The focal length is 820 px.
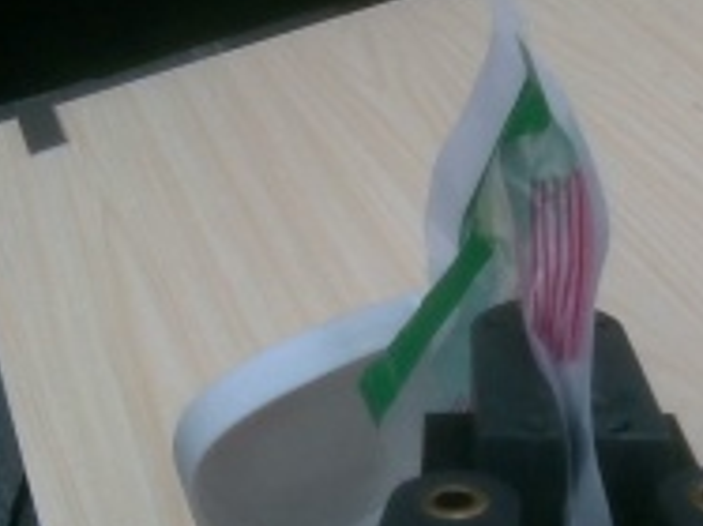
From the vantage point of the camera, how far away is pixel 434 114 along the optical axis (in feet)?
1.545

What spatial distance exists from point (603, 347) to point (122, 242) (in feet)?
1.198

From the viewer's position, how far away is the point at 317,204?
17.08 inches

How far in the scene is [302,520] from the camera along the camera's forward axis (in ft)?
0.616

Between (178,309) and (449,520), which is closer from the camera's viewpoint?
(449,520)

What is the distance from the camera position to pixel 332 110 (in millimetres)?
481

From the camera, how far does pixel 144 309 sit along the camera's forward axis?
401 millimetres

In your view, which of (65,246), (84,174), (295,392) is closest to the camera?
(295,392)

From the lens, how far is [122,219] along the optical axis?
17.36 inches

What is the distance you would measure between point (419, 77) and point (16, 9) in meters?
0.750

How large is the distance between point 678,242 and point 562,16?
0.650 ft

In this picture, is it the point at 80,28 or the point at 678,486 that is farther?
the point at 80,28

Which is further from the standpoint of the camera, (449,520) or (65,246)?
(65,246)

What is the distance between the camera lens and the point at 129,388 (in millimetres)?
373

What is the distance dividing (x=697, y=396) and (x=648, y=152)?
0.513ft

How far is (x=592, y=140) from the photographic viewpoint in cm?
44.6

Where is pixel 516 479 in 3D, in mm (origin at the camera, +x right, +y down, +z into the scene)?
(16, 21, 77)

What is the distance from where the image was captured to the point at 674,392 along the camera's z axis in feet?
1.111

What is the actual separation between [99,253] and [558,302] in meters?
0.365

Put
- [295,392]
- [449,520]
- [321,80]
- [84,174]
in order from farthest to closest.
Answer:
[321,80]
[84,174]
[295,392]
[449,520]

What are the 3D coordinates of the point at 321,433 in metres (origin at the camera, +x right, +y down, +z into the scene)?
(-0.006, 0.035, 0.169)

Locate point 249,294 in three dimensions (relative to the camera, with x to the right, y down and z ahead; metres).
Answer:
(-0.047, 0.016, 0.400)

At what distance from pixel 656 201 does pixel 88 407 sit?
0.291 metres
